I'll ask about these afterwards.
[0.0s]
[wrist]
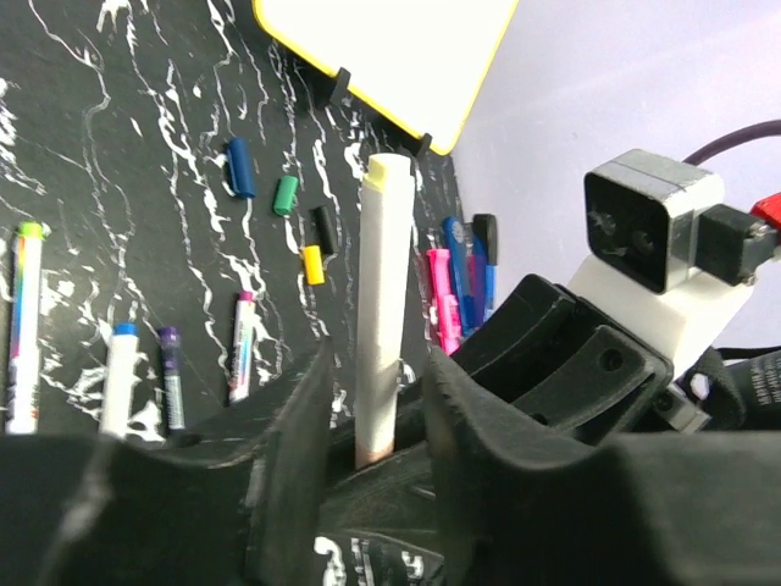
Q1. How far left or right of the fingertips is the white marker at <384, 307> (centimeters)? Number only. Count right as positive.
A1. 0.3

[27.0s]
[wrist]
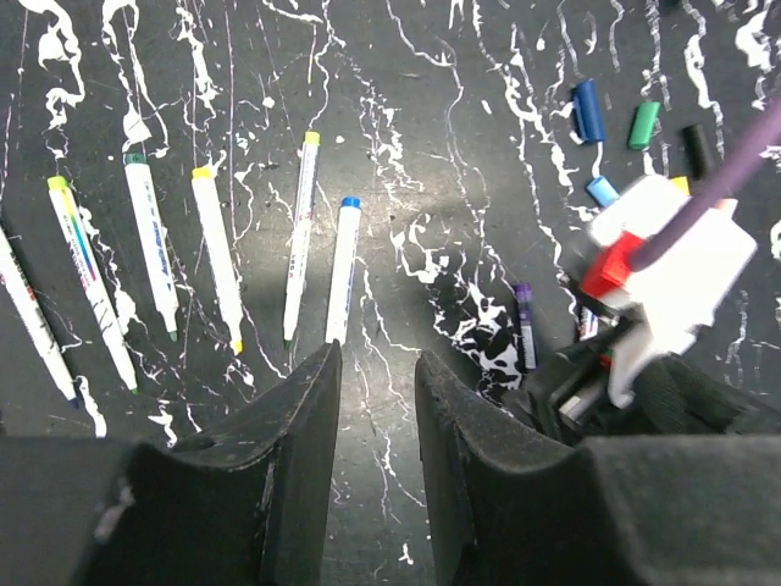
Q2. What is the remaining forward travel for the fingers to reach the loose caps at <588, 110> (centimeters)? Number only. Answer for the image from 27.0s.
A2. 22.4

